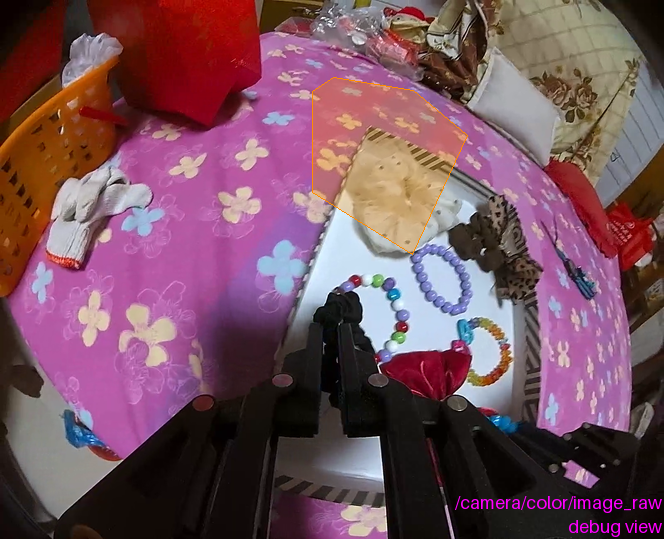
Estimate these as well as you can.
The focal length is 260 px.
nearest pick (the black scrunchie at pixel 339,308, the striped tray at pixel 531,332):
the black scrunchie
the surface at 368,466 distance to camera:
134mm
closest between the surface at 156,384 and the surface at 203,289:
the surface at 156,384
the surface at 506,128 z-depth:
642mm
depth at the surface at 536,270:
183mm
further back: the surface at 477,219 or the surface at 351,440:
the surface at 477,219
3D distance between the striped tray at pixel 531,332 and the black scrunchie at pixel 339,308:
209mm
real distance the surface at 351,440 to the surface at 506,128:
1013mm
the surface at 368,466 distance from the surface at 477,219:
252mm
